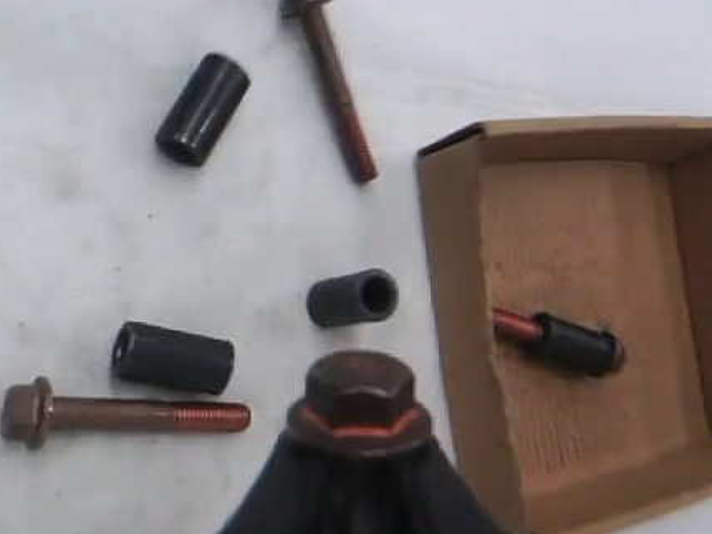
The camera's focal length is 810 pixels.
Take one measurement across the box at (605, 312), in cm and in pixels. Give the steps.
Actual size ≈ 15.0 cm
Edges: (575, 120), (639, 520)
Size in pixels = √((639 − 575)² + (520 − 120)²) = 405 px
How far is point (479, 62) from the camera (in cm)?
33.6
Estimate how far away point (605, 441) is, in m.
0.350
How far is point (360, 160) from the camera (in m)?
0.294
